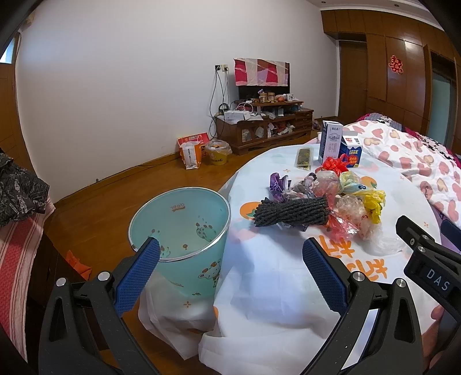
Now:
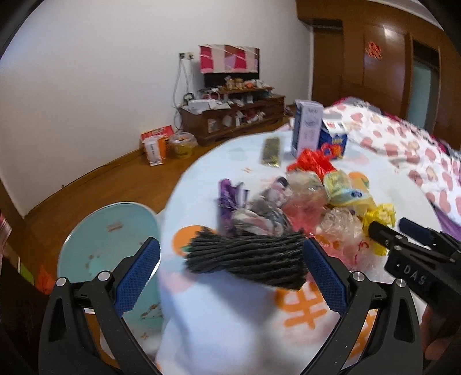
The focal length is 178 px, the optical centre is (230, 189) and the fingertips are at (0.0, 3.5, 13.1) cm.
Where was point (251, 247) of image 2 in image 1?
[298, 203]
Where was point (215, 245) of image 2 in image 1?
[275, 206]
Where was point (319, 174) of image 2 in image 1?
[337, 173]
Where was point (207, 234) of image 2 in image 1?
[267, 201]
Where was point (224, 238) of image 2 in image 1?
[279, 203]
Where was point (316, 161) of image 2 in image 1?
[336, 165]
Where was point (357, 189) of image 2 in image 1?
[363, 184]
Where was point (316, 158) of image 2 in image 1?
[336, 163]
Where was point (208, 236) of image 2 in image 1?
[268, 202]
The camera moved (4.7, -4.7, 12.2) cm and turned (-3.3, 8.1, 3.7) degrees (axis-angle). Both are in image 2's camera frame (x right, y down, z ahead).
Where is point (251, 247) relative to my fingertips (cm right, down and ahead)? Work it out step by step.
Same point in image 1: (298, 203)
Lens distortion: small
With the camera's turn undone = (298, 203) rotated by (3.3, -8.1, -3.7) degrees = (271, 189)
Shift in y = 189 - 247 = -58 px
Pixels from centre = 189 - 189 = 0 px
Depth = (focal length × move down - pixels from centre × move ahead) / shift = (178 × (-4.7) - 0 × 12.2) / (-58) = (-836.6 - 0) / (-58) = -836.6 / (-58) = 14.4 cm
Right of the camera ≈ 1.8 cm
Down from the camera ≈ 4.9 cm
From the fingertips = (right, down, depth) - fingertips = (1.8, 4.9, 14.4) - (0.0, 3.5, 13.1) = (1.8, 1.4, 1.3) cm
Would the fingertips close on that exact spot? maybe
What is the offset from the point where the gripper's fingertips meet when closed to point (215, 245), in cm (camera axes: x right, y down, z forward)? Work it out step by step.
Same point in image 1: (275, 206)
Lens distortion: small
With the camera's turn undone = (275, 206) rotated by (3.3, -8.1, -3.7) degrees = (250, 193)
Shift in y = 193 - 245 = -52 px
Pixels from centre = 193 - 189 = 4 px
Depth = (focal length × move down - pixels from centre × move ahead) / shift = (178 × (-4.7) - 4 × 12.2) / (-52) = (-836.6 - 48.8) / (-52) = -885.4 / (-52) = 17.0 cm
Right of the camera ≈ -1.4 cm
Down from the camera ≈ 5.5 cm
From the fingertips = (right, down, depth) - fingertips = (-1.4, 5.5, 17.0) - (0.0, 3.5, 13.1) = (-1.4, 2.0, 3.9) cm
Would the fingertips close on that exact spot? no
